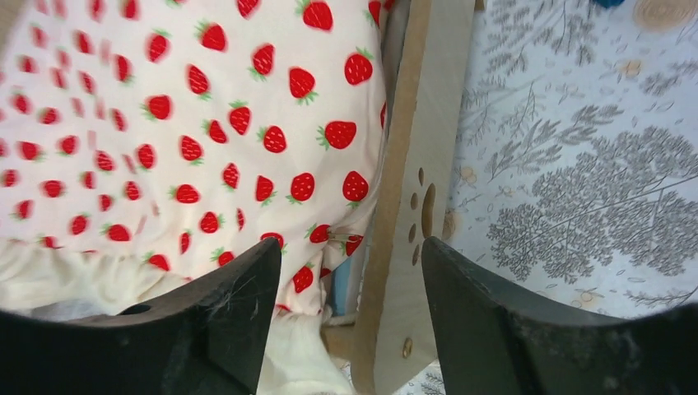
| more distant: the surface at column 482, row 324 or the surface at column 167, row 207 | the surface at column 167, row 207 |
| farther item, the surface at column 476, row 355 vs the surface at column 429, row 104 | the surface at column 429, row 104 |
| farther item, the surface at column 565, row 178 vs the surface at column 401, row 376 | the surface at column 565, row 178 |
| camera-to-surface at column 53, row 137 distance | 303 mm |
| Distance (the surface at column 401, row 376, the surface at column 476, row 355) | 133 mm |
